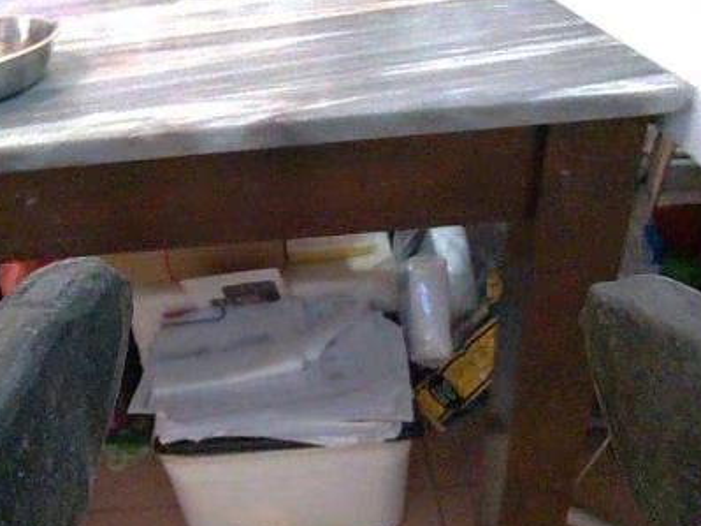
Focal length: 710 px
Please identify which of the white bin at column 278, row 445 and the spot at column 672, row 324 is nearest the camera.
spot at column 672, row 324
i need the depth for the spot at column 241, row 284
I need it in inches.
36.3
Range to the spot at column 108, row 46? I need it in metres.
0.510
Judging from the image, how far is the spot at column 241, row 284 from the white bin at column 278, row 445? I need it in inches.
8.8
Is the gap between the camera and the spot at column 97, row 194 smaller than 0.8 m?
yes
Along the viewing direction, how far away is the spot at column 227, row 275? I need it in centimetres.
91.7
